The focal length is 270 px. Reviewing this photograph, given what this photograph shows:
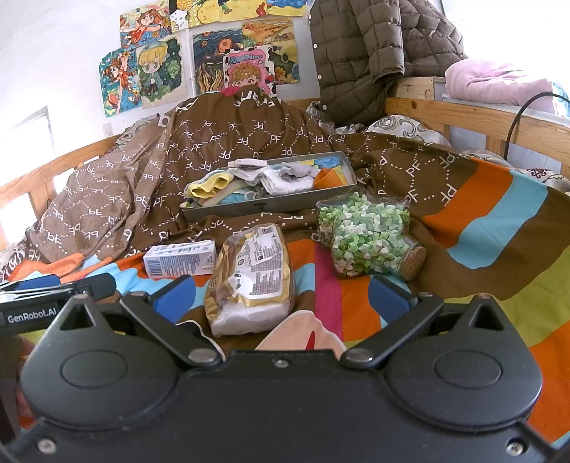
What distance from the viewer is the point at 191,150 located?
935 millimetres

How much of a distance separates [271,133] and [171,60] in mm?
1406

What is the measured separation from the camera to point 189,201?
772 mm

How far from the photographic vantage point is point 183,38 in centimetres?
156.8

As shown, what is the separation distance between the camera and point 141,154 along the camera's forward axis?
960mm

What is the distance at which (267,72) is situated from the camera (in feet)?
5.831

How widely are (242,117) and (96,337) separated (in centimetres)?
114.9

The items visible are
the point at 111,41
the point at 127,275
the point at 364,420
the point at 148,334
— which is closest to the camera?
the point at 364,420

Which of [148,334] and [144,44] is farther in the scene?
[144,44]

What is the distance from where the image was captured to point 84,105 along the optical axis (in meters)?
1.550

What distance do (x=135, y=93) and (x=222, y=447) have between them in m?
2.330

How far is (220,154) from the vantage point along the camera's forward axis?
0.949 metres

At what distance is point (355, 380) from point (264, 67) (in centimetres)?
215.5

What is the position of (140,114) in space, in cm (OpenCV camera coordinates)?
(-116.9, -94.4, 173.0)

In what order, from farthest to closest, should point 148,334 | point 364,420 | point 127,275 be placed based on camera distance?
point 127,275, point 148,334, point 364,420

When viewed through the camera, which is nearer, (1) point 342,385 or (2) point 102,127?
(1) point 342,385

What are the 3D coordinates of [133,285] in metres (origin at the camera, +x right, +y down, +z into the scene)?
(-0.330, 0.107, 0.493)

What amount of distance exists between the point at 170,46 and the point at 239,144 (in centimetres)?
148.4

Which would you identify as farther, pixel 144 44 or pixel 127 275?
pixel 144 44

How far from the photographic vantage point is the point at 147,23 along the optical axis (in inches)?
57.27

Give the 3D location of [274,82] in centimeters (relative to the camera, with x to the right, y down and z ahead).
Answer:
(-11.1, -115.8, 181.1)

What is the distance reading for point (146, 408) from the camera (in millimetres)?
40
